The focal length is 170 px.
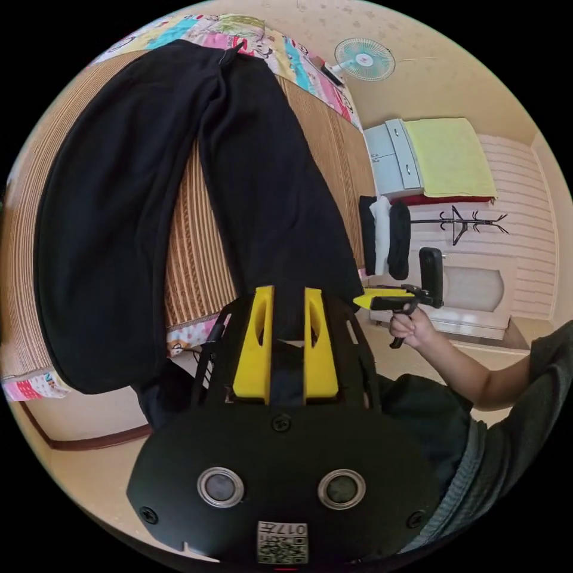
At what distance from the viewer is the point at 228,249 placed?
0.326 metres

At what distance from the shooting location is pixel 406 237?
66.6cm

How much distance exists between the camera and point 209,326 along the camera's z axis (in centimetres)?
32.7

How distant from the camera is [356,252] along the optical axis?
727 mm

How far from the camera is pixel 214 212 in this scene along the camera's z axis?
306 millimetres

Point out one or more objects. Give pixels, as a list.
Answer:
- black pants [120, 208]
- ribbed straw-coloured mat [196, 239]
- patchwork quilt [286, 54]

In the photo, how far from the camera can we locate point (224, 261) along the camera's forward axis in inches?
13.54
